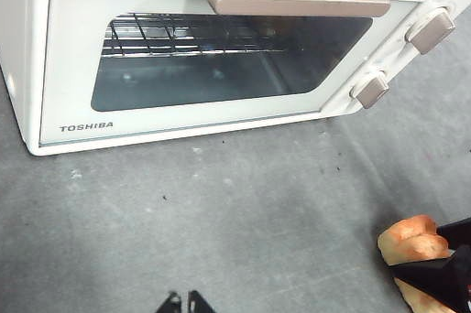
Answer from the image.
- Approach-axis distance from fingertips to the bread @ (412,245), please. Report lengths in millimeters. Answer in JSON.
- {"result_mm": 246}
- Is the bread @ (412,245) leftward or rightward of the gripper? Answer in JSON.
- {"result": "right"}
